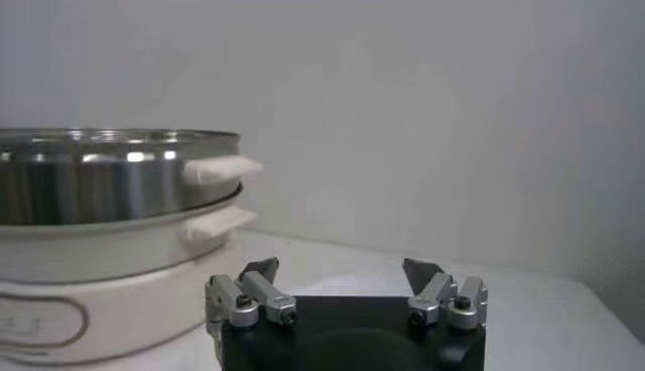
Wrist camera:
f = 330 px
The z-distance from the camera to the point at (329,124) is 0.630m.
The distance between the camera and the point at (90,114) comes out to 0.801m.
Measured point to point, the point at (605,95) and the point at (510,202) are 0.208m apart.
Seen from the camera, the point at (59,347) lies at a depth of 0.305m.
From the lens, the point at (605,95) is about 0.497m away.
The range from the camera to the point at (467,75) is 0.545m.
From the look of it, the point at (402,198) is 0.618m from the camera.
